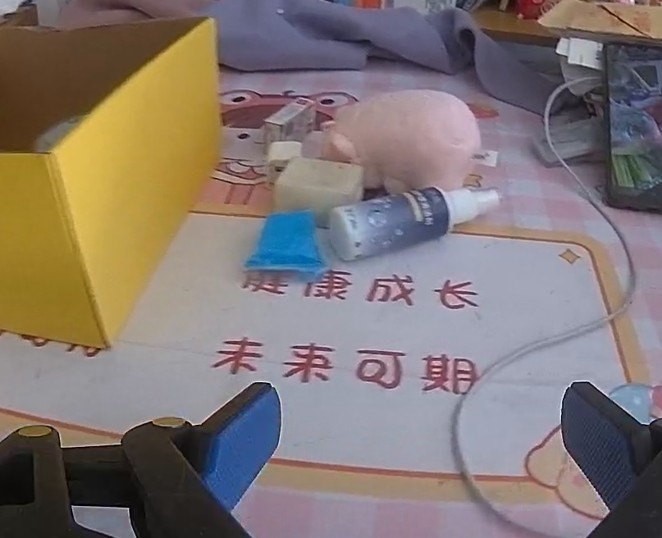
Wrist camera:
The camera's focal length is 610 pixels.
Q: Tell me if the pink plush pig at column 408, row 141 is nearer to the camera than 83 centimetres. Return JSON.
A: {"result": true}
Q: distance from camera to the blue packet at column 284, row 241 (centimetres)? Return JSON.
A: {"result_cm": 37}
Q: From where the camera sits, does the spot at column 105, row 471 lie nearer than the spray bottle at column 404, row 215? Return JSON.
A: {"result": true}
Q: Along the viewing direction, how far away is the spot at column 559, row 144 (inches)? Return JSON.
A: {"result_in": 19}
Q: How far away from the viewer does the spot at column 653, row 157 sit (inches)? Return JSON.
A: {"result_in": 17}
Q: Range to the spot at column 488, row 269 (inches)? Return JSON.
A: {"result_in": 15}
